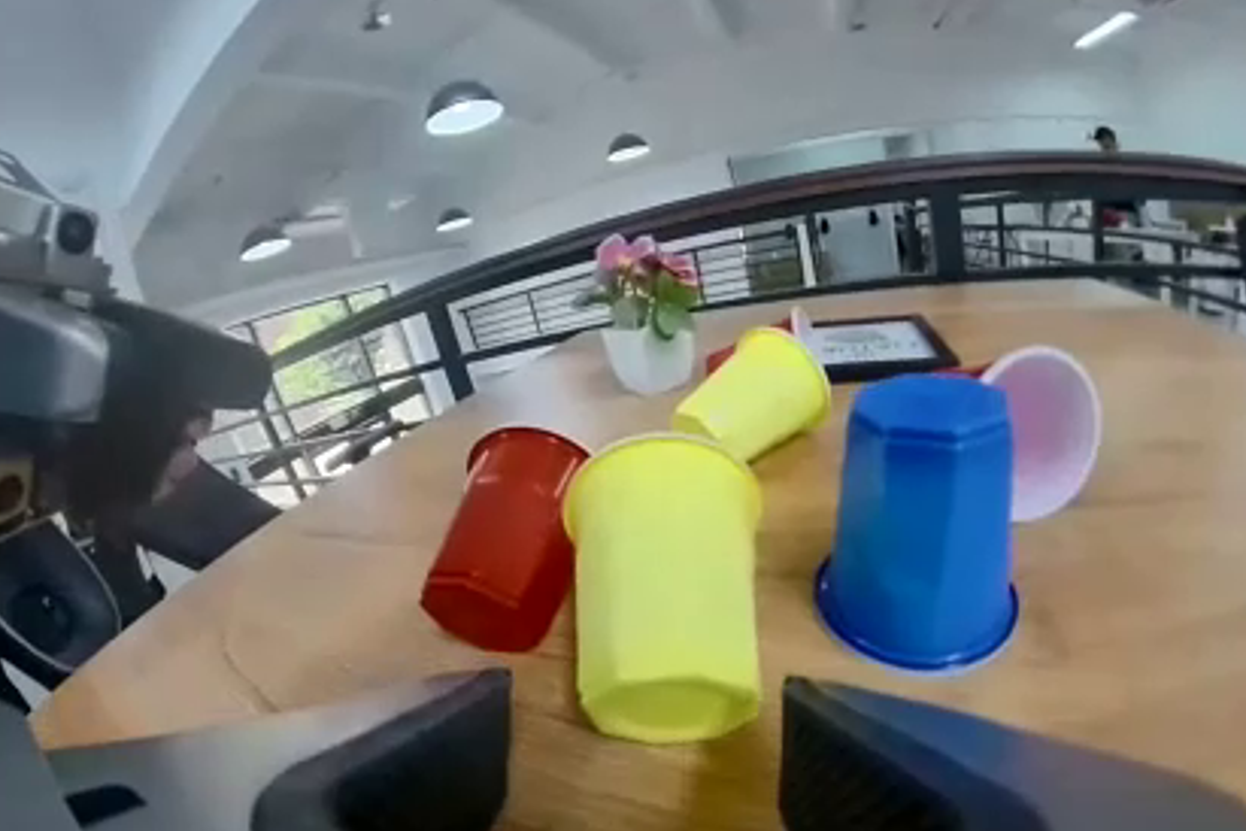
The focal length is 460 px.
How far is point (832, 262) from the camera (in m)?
5.36
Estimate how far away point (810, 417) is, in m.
0.26
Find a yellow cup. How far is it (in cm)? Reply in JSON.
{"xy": [671, 583], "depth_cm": 11.8}
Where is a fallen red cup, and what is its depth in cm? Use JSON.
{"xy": [507, 538], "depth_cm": 16.5}
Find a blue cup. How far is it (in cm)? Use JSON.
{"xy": [920, 517], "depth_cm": 11.7}
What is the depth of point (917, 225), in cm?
446.0
